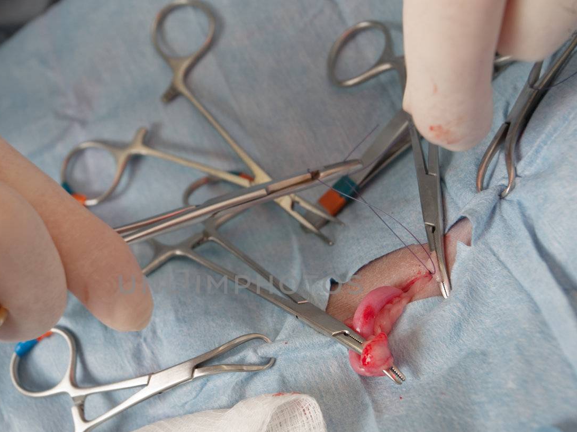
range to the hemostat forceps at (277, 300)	27 cm
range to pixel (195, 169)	34 cm
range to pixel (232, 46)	34 cm
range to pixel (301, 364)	27 cm
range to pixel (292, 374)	27 cm
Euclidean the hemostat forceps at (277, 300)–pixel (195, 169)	9 cm
